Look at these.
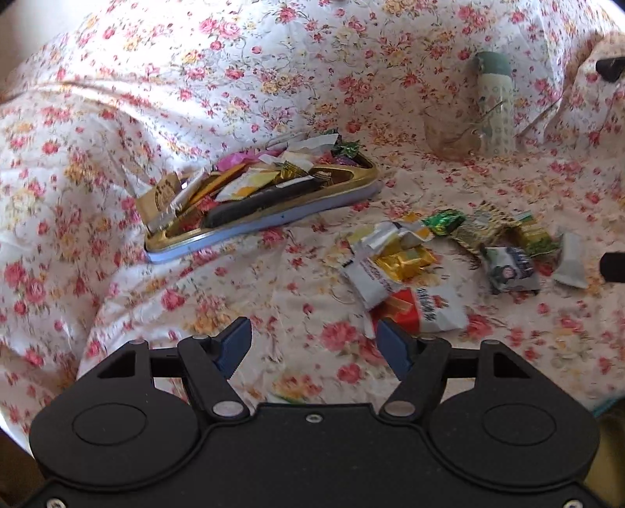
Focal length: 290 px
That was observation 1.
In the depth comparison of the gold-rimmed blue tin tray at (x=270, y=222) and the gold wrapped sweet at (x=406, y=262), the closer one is the gold wrapped sweet.
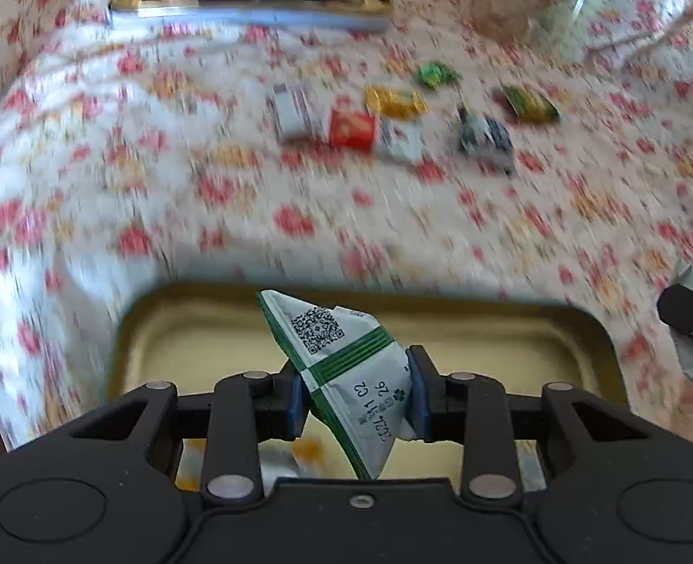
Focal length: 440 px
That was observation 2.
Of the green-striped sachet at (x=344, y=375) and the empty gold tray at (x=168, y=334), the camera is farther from the empty gold tray.
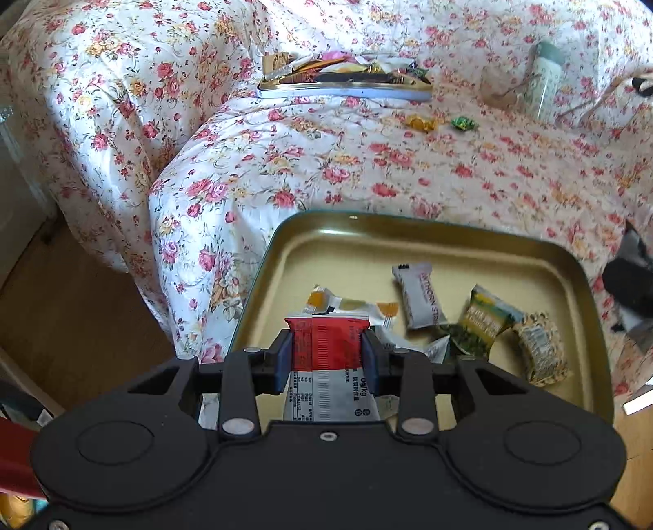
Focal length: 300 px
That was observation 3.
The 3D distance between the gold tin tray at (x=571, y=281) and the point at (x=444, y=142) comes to 25 centimeters.
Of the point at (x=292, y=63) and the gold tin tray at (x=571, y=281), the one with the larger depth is the point at (x=292, y=63).
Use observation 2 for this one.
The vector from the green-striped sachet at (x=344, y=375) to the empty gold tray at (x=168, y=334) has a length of 16 centimeters.
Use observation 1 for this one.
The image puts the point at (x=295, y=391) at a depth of 18 centimeters.
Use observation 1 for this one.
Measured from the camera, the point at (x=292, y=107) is 43 centimeters away.
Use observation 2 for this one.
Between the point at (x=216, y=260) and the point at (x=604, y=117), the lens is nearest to the point at (x=216, y=260).
